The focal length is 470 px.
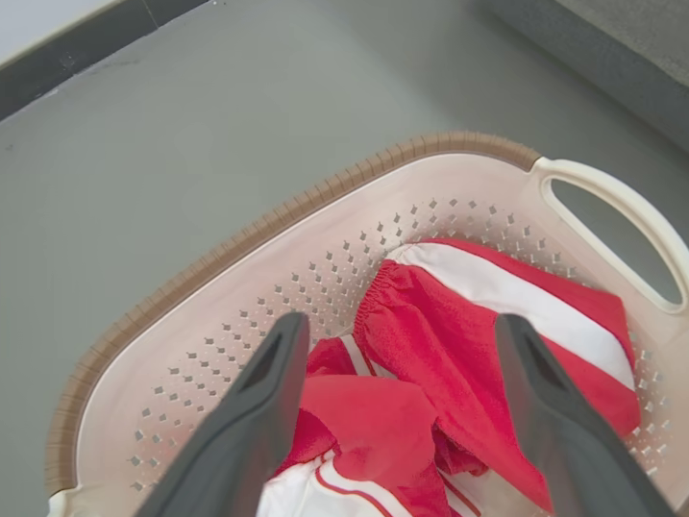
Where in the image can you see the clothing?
(422, 380)

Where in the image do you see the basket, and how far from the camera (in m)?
(202, 311), 0.280 m

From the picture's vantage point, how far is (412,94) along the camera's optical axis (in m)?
0.51

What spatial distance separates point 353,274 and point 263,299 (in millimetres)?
63

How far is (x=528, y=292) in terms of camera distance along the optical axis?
0.25 meters

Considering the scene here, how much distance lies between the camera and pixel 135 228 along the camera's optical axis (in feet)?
1.67

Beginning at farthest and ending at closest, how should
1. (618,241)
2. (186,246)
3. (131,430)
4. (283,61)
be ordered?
(283,61)
(186,246)
(618,241)
(131,430)

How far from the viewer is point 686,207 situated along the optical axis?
396 mm

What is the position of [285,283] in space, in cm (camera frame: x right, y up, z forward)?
(-3.6, -1.6, 30.3)

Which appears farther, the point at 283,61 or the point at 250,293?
the point at 283,61

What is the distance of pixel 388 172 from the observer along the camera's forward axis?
0.892ft

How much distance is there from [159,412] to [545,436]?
279 millimetres

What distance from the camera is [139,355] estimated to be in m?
0.27

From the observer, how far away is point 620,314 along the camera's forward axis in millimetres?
239

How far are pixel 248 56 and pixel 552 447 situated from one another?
0.58 metres

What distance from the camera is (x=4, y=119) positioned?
0.58m

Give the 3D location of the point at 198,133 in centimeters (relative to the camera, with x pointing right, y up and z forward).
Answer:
(-15.5, 13.5, 53.4)

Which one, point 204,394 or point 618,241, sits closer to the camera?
point 204,394

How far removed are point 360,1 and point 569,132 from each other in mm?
300
